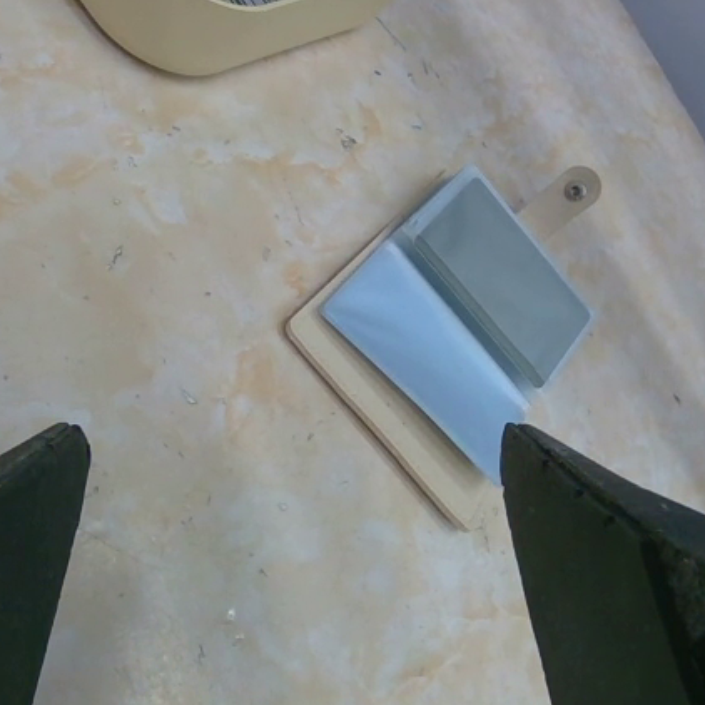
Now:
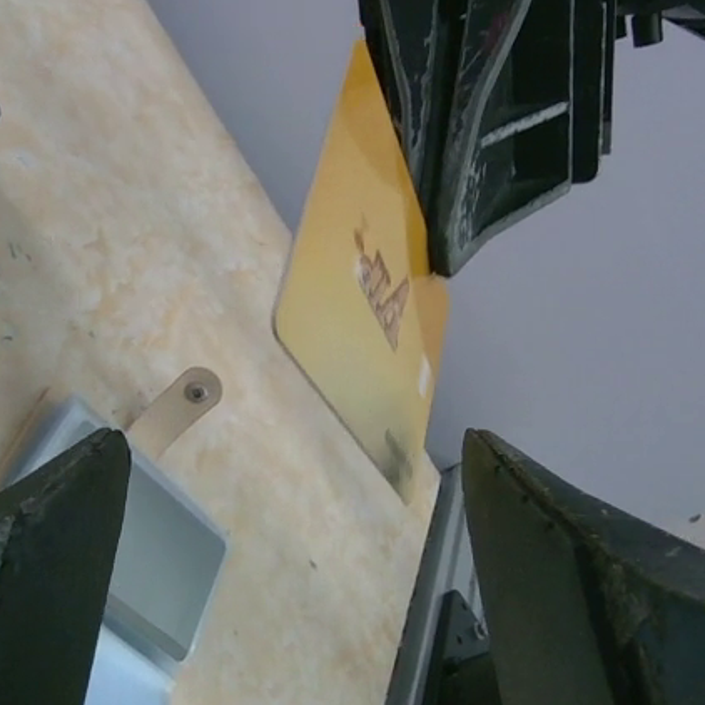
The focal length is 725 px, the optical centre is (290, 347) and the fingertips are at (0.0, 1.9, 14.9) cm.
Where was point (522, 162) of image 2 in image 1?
out of view
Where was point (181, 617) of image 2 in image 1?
[541, 353]
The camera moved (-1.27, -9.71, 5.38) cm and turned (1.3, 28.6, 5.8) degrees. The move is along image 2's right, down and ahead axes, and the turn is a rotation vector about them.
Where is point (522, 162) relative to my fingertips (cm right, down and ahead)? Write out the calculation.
In image 1: out of view, so can't triangulate
Depth by eye: about 20.7 cm
Right of the camera = (x - centre x) * depth / focal length = (522 - 290) * 20.7 / 725 = 6.6 cm
Down from the camera = (y - centre y) * depth / focal length = (162 - 347) * 20.7 / 725 = -5.3 cm
Offset = (right, down, depth) - fingertips = (6.6, -5.3, 20.7) - (0.0, 1.9, 14.9) = (6.6, -7.2, 5.8) cm
If I closed now, would that point be between the fingertips? no
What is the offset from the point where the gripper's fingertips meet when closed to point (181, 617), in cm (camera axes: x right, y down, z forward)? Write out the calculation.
In image 1: (541, 353)
Lens distortion: small
Without the rotation = (541, 353) rotated by (-1.3, -28.6, -5.8) degrees = (169, 363)
Parallax in y = 363 - 617 = -254 px
Pixels from centre = 363 - 347 = 16 px
Depth = (focal length * move down - pixels from centre * move ahead) / parallax = (725 * (-9.71) - 16 * 5.38) / (-254) = (-7039.75 - 86.08) / (-254) = -7125.83 / (-254) = 28.1 cm
Right of the camera = (x - centre x) * depth / focal length = (181 - 290) * 28.1 / 725 = -4.2 cm
Down from the camera = (y - centre y) * depth / focal length = (617 - 347) * 28.1 / 725 = 10.5 cm
Offset = (right, down, depth) - fingertips = (-4.2, 10.5, 28.1) - (0.0, 1.9, 14.9) = (-4.2, 8.6, 13.2) cm
If I closed now, would that point be between the fingertips? no
